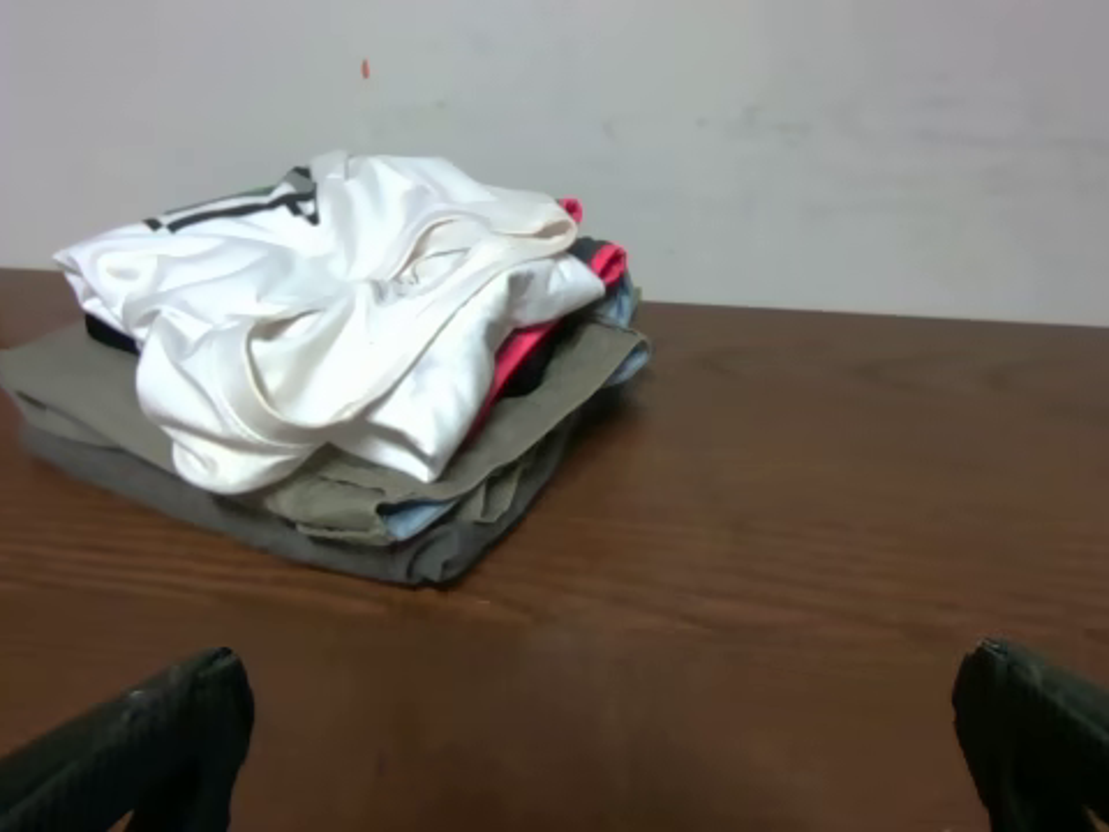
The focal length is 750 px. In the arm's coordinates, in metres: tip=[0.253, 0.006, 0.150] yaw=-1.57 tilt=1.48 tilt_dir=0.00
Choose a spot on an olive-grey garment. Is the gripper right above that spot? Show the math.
Olive-grey garment: pixel (63, 377)
Spot straight below the gripper: below the image
Error right in the image: about -0.259 m
Error up in the image: about 0.253 m
Image right, in the arm's axes = (cos(yaw), sin(yaw)) = (cos(-1.57), sin(-1.57)) = (0.001, -1.000)
Image up, in the arm's axes = (-sin(yaw), cos(yaw)) = (1.000, 0.001)
Move = error right * image right + error up * image up = -0.259 * (0.001, -1.000) + 0.253 * (1.000, 0.001) = (0.253, 0.259) m
Goal = tip + move = (0.253, 0.006) + (0.253, 0.259) = (0.506, 0.265) m
Length of the move = sqrt(0.253^2 + 0.259^2) = 0.362 m
Lined up (within 0.02 m)? 0.362 >= 0.02, so no
